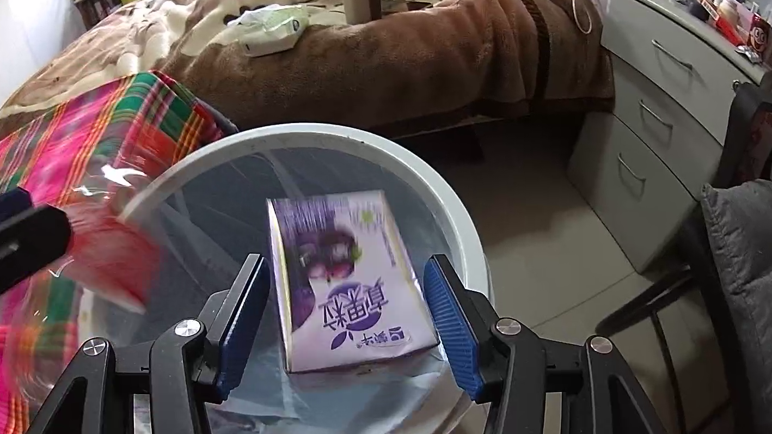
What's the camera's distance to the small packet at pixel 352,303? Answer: 10.4 centimeters
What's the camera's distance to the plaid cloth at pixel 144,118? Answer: 34.2 centimeters
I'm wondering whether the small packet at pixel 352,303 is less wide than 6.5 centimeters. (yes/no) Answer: Yes
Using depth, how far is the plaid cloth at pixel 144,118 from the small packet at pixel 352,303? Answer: 35.5 centimeters
